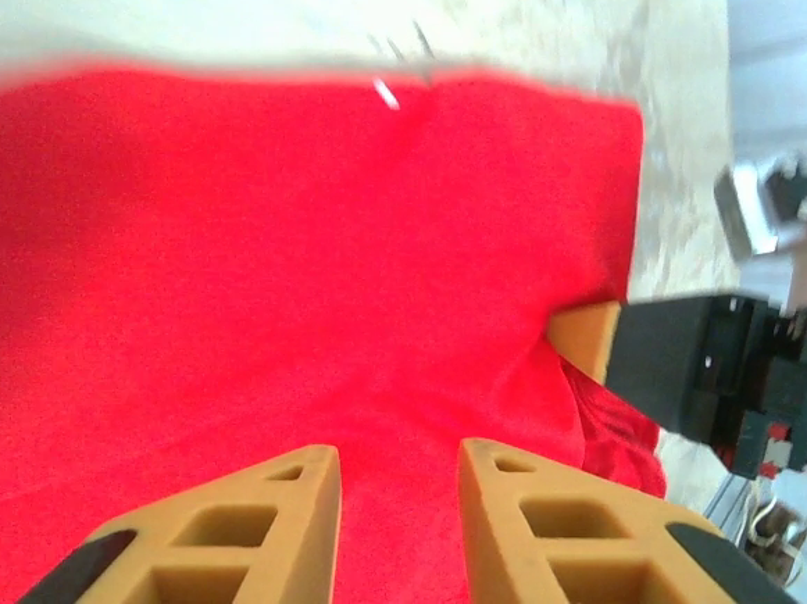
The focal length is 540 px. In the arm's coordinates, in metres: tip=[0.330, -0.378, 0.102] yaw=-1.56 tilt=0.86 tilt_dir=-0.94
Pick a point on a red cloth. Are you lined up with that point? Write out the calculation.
Red cloth: pixel (215, 277)
Going straight down, the gripper lands at: (197, 388)
Offset right in the image: about 0.003 m
Offset up in the image: about 0.032 m
Image right, in the arm's axes = (cos(yaw), sin(yaw)) = (cos(-1.56), sin(-1.56)) = (0.011, -1.000)
Image up, in the arm's axes = (-sin(yaw), cos(yaw)) = (1.000, 0.011)
Move = offset right * image right + offset up * image up = 0.003 * (0.011, -1.000) + 0.032 * (1.000, 0.011) = (0.032, -0.003) m
New position = tip + move = (0.330, -0.378) + (0.032, -0.003) = (0.362, -0.381) m
Length of the move = sqrt(0.032^2 + (-0.003)^2) = 0.032 m
Lined up (within 0.02 m)? 0.032 >= 0.02, so no
